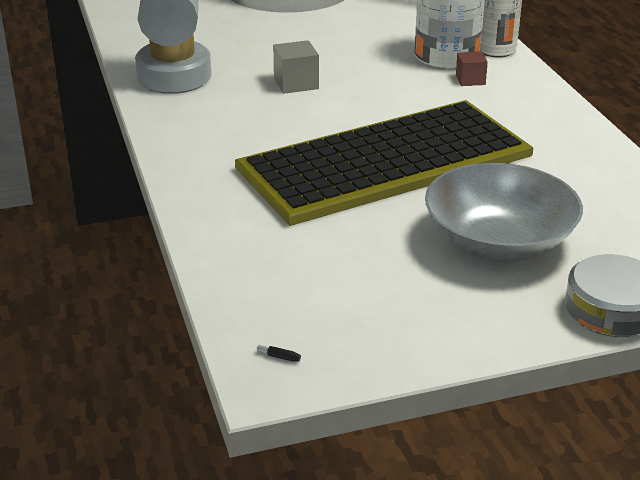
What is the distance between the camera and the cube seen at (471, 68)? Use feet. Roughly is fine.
The cube seen at (471, 68) is at a depth of 5 feet.

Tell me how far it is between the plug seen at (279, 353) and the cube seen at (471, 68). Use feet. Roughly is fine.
A straight line from the plug seen at (279, 353) to the cube seen at (471, 68) would be 2 feet long.

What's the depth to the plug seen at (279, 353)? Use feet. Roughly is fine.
In camera coordinates, the plug seen at (279, 353) has a depth of 3 feet.

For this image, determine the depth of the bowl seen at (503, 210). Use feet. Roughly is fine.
From the lens, the bowl seen at (503, 210) is about 4 feet away.

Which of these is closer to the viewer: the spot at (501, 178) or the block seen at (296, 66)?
Comparing how far the spot at (501, 178) and the block seen at (296, 66) are from the camera, the nearer is the spot at (501, 178).

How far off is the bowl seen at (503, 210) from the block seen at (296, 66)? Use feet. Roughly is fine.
The actual distance between the block seen at (296, 66) and the bowl seen at (503, 210) is close to 1 foot.

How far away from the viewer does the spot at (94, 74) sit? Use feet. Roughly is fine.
The spot at (94, 74) appears at a camera distance of 9 feet.

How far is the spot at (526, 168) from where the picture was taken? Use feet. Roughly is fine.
The depth of the spot at (526, 168) is 4 feet.

